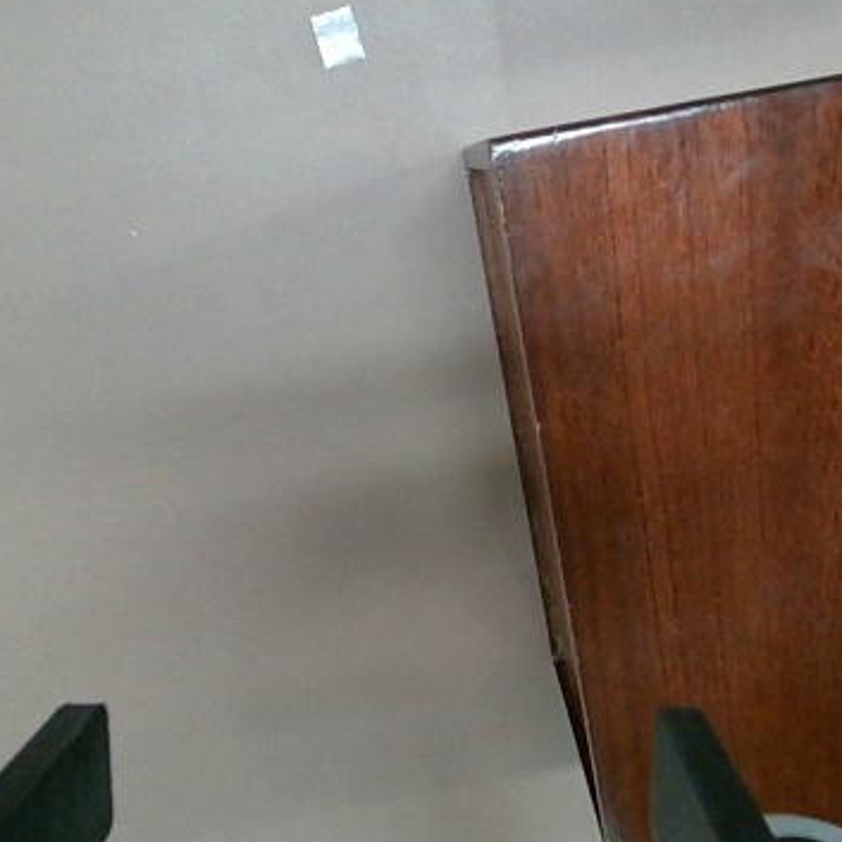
the small white scrap near 335,29 vertical offset from gripper line, tool frame	Up: 227mm.
TCP lateral offset to the small white scrap near 335,29	Left: 50mm.
the small white scrap near 335,29 offset from the jaw tips along pointing direction	373mm.
finger alignment to the dark wooden box near 828,327	Right: 160mm / up: 65mm.
